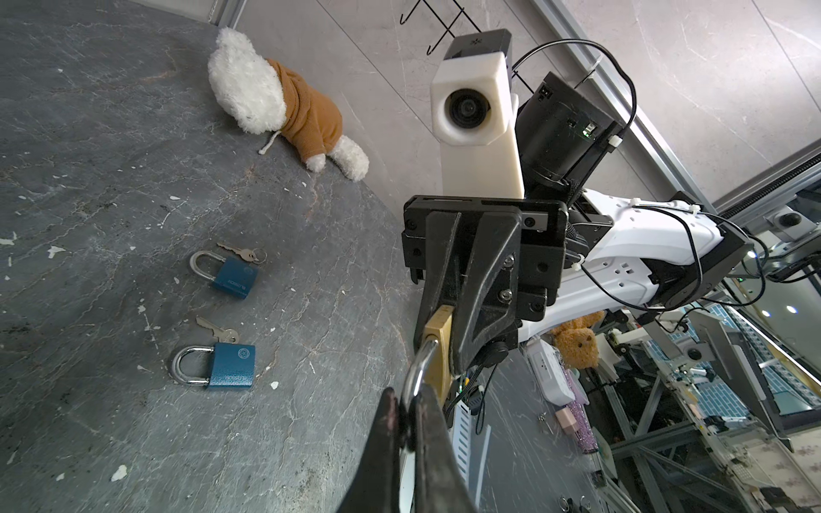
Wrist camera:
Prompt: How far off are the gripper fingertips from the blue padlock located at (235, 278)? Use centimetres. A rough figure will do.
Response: Approximately 28 cm

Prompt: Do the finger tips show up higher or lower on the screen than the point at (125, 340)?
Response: Lower

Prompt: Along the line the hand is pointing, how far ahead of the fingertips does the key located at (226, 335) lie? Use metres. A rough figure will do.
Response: Approximately 0.15 m

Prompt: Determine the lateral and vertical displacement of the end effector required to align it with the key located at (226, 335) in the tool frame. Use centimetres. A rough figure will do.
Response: 18 cm to the left and 11 cm down

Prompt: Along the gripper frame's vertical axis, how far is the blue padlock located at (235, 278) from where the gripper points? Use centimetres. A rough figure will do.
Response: 8 cm down

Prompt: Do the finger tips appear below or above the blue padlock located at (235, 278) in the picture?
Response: Below

